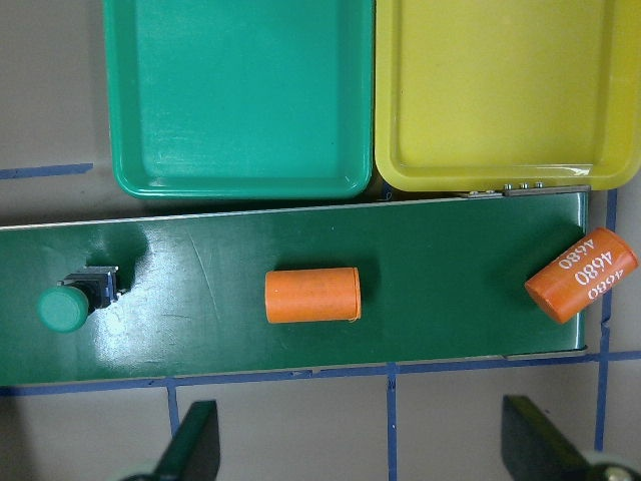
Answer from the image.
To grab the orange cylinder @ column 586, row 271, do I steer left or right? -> The answer is right.
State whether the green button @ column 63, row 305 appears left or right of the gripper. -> Left, that's it.
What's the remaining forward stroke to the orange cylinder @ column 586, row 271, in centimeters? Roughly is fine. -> About 24 centimeters along the axis.
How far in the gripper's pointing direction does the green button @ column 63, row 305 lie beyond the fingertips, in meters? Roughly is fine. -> 0.20 meters.
